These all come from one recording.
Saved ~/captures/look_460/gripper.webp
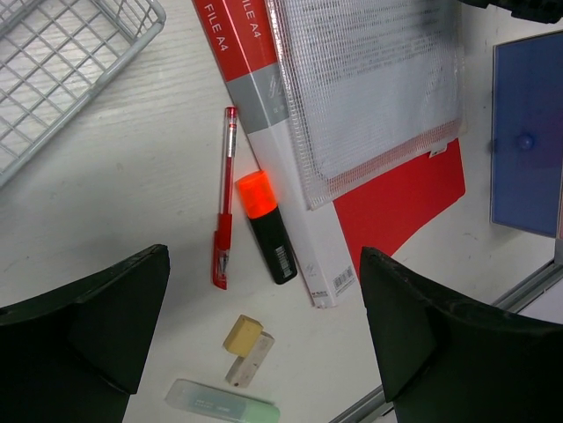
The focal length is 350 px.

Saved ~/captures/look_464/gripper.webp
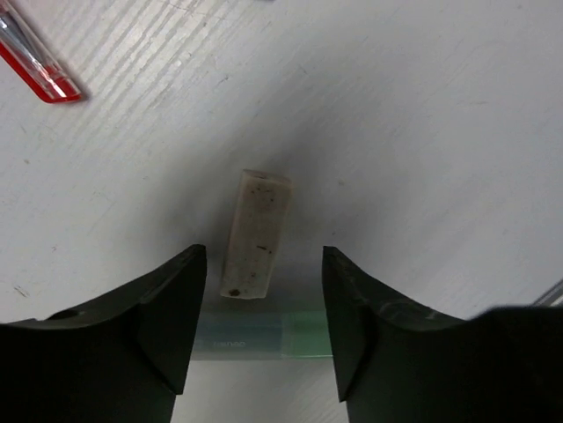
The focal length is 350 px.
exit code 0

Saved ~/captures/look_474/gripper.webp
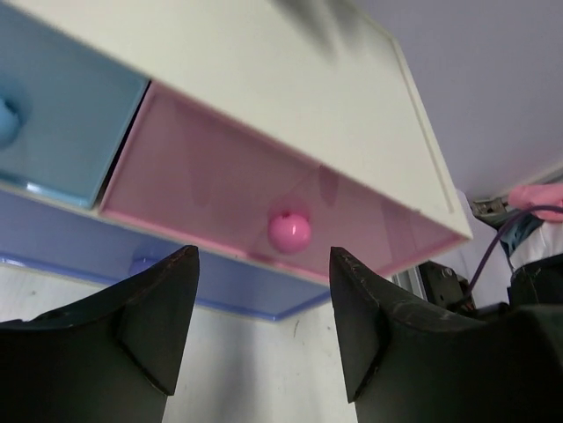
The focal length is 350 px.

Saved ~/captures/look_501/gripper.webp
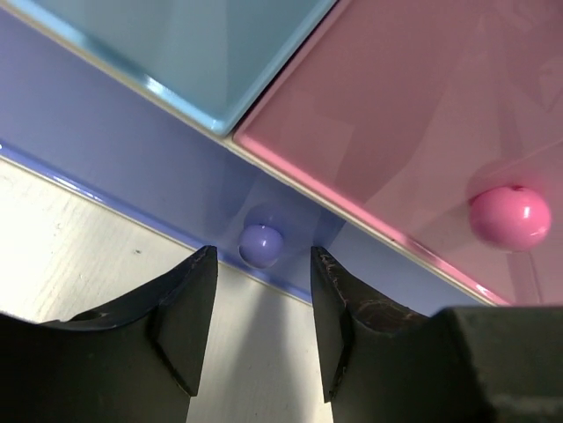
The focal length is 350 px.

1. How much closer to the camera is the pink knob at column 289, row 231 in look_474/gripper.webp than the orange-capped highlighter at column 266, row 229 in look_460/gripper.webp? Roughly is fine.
14 centimetres
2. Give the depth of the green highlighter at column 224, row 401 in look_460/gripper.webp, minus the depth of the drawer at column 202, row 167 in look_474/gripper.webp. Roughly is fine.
19 centimetres
